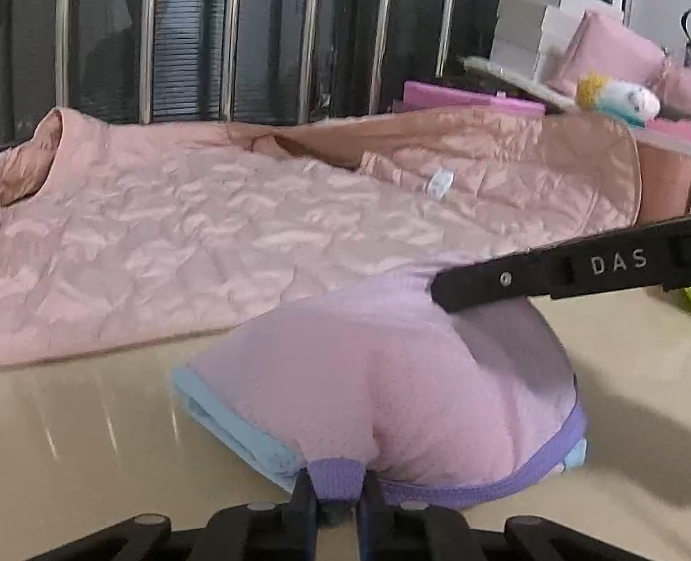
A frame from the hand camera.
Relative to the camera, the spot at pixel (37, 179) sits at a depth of 60.5 centimetres.
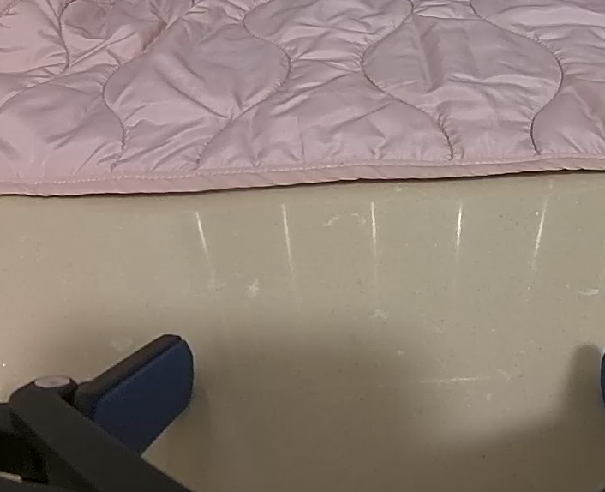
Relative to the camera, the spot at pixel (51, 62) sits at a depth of 29.9 centimetres.
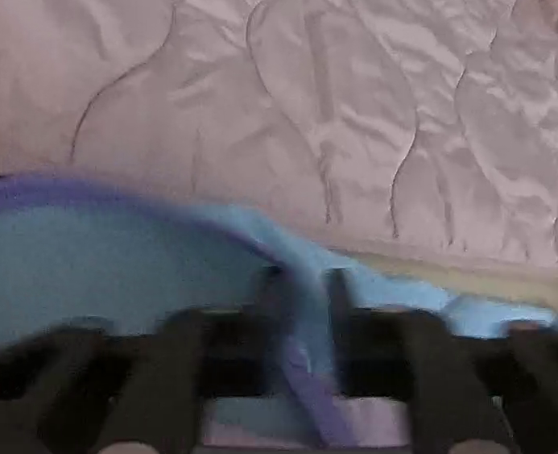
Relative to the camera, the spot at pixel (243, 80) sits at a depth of 21.1 centimetres.
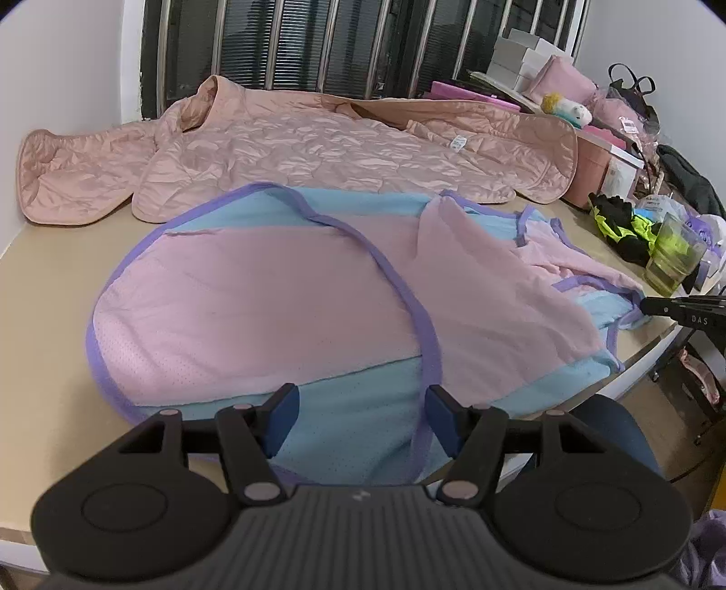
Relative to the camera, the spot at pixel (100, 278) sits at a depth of 21.6 centimetres.
